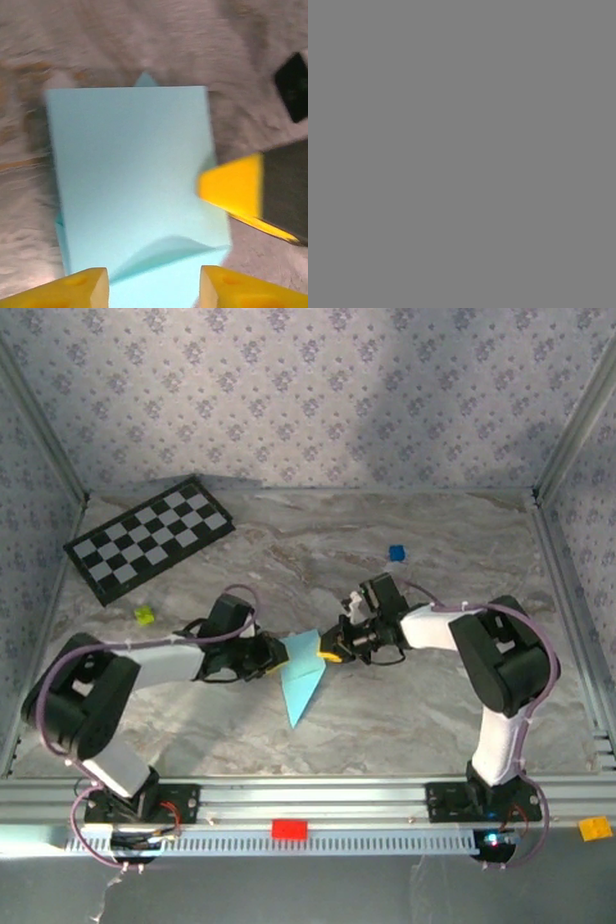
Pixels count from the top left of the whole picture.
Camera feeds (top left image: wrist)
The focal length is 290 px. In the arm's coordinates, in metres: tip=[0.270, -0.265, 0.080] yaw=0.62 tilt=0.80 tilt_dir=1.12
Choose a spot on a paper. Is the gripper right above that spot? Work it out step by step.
Paper: pixel (131, 181)
Where the gripper would land: (70, 240)
Offset right in the picture ≈ 0.032 m
Offset up in the picture ≈ 0.026 m
Picture right, in the arm's axes = (cos(yaw), sin(yaw)) = (cos(0.62), sin(0.62)) = (0.814, 0.581)
Picture up, in the arm's axes = (-sin(yaw), cos(yaw)) = (-0.581, 0.814)
Move = offset right × picture right + offset up × picture up = 0.032 × (0.814, 0.581) + 0.026 × (-0.581, 0.814) = (0.011, 0.040) m
Goal = tip + move = (0.270, -0.265) + (0.011, 0.040) = (0.281, -0.225) m
Length of the move = √(0.011² + 0.040²) = 0.041 m
Lined up (within 0.02 m)? 0.041 ≥ 0.02, so no
